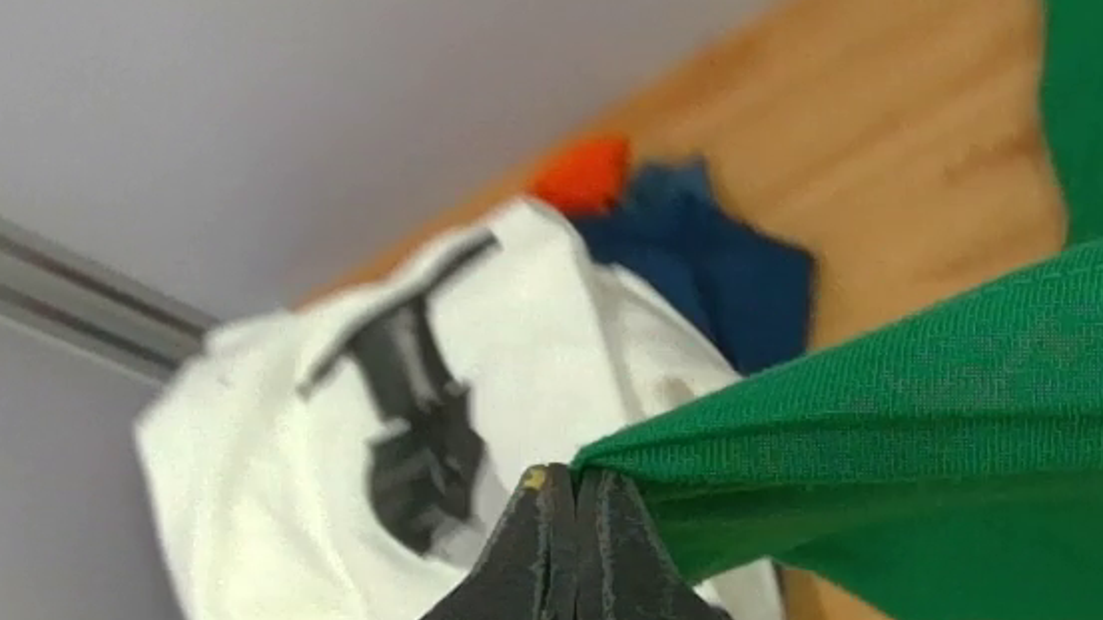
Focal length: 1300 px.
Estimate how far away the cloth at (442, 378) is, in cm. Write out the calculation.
Actual span ≈ 21.0 cm
Edge pixels: (176, 587), (591, 263)
Span in pixels = √((591 - 176)² + (587 - 263)²) = 526 px
Distance = focal length × actual span / span in pixels = 1300 × 21.0 / 526 = 51.9 cm
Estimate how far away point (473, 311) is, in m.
0.49
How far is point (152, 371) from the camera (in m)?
0.66
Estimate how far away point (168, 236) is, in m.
0.63
